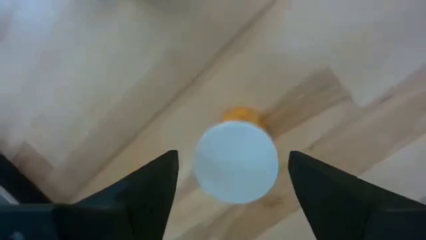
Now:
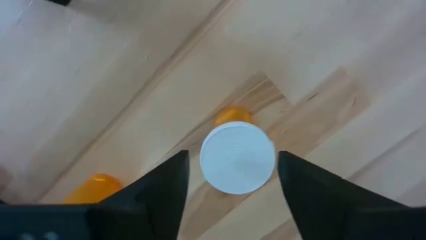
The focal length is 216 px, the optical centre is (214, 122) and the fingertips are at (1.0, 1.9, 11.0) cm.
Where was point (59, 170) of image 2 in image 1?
[97, 165]
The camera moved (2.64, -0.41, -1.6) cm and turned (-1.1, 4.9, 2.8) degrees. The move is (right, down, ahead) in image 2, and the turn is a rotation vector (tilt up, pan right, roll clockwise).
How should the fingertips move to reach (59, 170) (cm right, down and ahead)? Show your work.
Same point in image 1: (97, 165)
Lens distortion: small
Without the rotation = (97, 165) rotated by (1.1, -4.9, -2.8) degrees = (75, 169)
Parallax in x = 75 - 59 = 16 px
Pixels from centre = 75 - 214 = -139 px
Depth = (focal length * move right - pixels from centre * move ahead) / parallax = (216 * 2.64 - (-139) * (-1.6)) / 16 = (570.24 - 222.4) / 16 = 347.84 / 16 = 21.7 cm
Right of the camera ~ -15.8 cm
Down from the camera ~ 4.9 cm
From the fingertips = (right, down, depth) - fingertips = (-15.8, 4.9, 21.7) - (1.0, 1.9, 11.0) = (-16.8, 3.0, 10.7) cm
Would closing now pinch that exact spot? no
